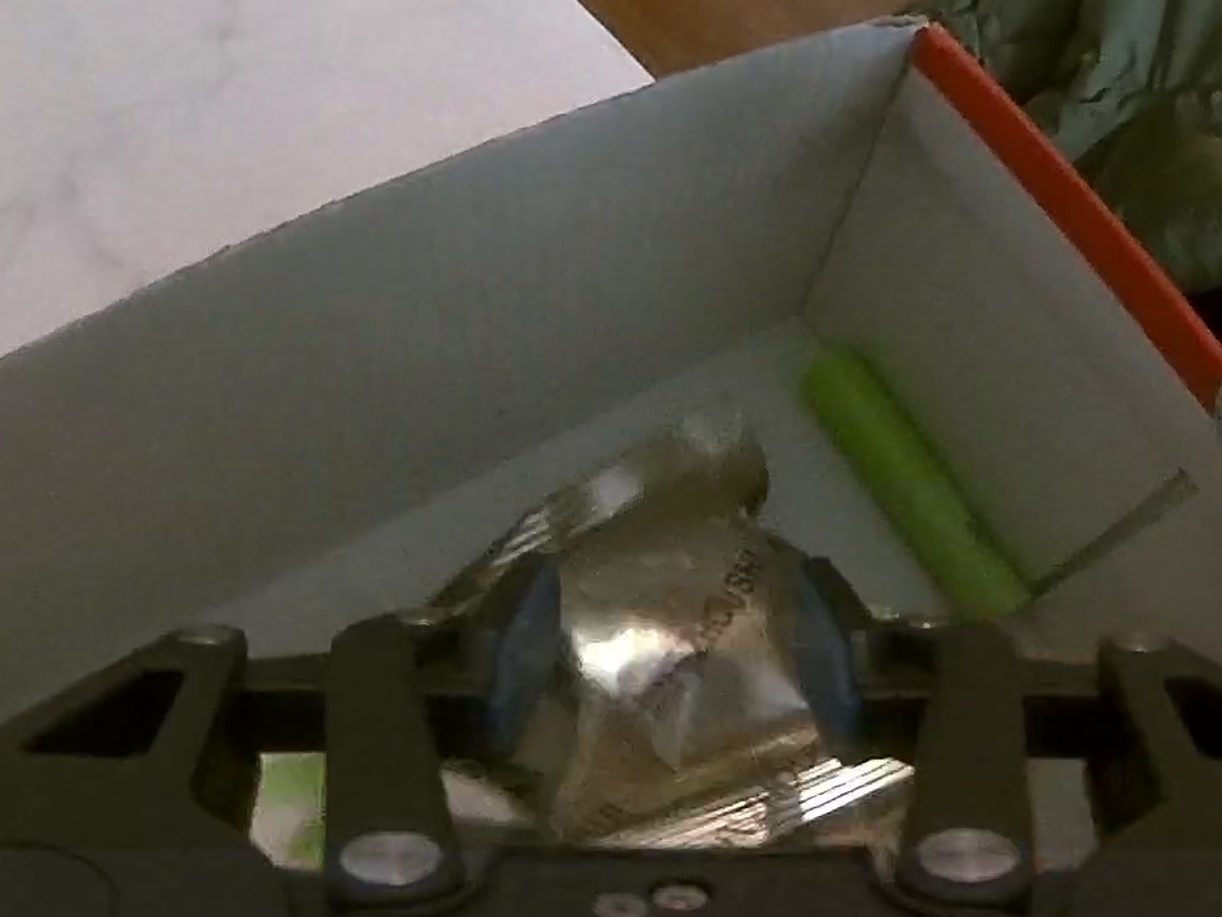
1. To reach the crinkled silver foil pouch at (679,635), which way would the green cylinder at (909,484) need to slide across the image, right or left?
left
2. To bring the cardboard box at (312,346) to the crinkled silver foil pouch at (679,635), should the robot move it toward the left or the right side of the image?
right
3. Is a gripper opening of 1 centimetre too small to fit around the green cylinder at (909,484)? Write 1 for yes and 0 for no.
1
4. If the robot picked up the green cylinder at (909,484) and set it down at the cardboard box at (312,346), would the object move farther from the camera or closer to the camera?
closer
